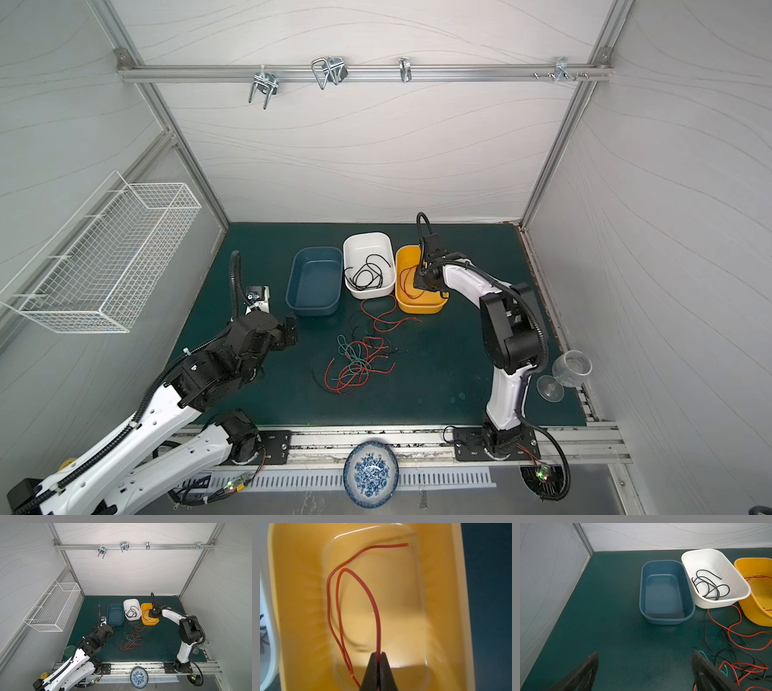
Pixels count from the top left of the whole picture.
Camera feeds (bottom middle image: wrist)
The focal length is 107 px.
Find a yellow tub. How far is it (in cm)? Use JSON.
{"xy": [295, 588], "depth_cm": 11.7}
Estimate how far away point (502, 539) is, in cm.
12.5
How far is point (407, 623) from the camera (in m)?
0.142
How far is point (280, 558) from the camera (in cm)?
10.6
